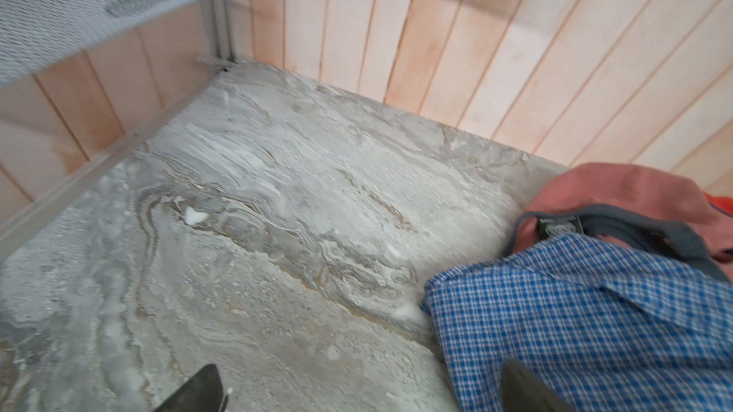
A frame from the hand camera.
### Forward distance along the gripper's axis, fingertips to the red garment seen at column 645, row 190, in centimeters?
19.5 cm

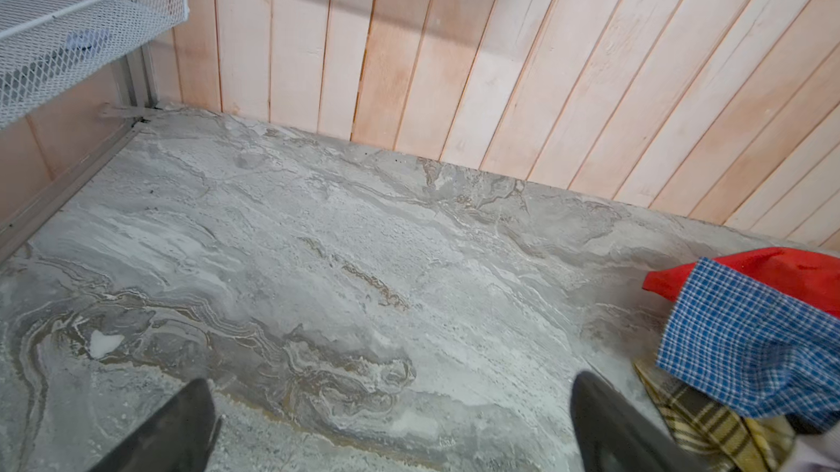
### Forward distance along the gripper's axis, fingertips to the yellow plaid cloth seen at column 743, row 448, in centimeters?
9.6 cm

